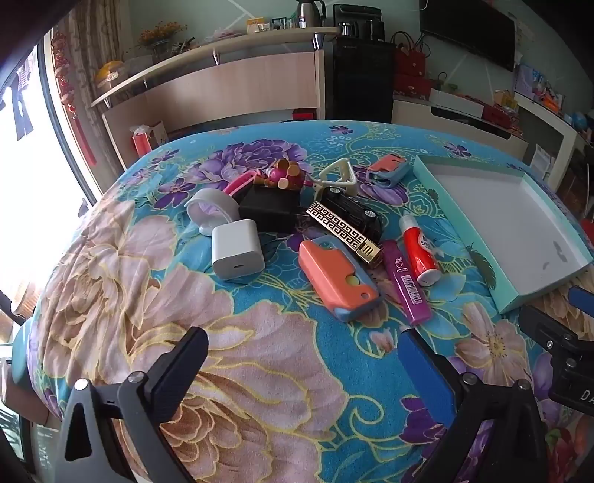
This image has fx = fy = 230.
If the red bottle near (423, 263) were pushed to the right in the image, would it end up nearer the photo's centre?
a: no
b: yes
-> a
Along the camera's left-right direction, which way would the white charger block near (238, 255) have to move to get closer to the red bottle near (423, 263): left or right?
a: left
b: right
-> b
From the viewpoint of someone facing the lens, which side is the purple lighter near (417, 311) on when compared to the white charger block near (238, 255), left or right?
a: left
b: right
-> a
